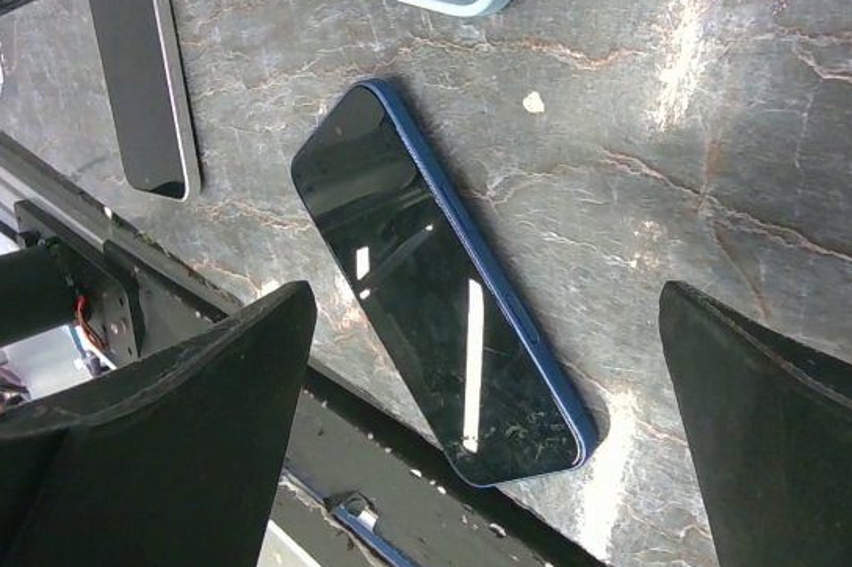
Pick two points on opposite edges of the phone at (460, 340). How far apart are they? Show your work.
Physical size ≈ 14.5 cm
Edge pixels: (327, 115), (540, 473)
Size in pixels = √((540 - 327)² + (473 - 115)²) = 417 px
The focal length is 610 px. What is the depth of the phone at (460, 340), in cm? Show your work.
Distance from the camera = focal length · physical size / size in pixels = 610 · 14.5 / 417 = 21.2 cm
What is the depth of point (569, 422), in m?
0.191
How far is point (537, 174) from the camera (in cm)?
18.4
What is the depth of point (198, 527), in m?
0.091
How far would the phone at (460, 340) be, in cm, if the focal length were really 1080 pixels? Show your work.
Distance from the camera = focal length · physical size / size in pixels = 1080 · 14.5 / 417 = 37.6 cm
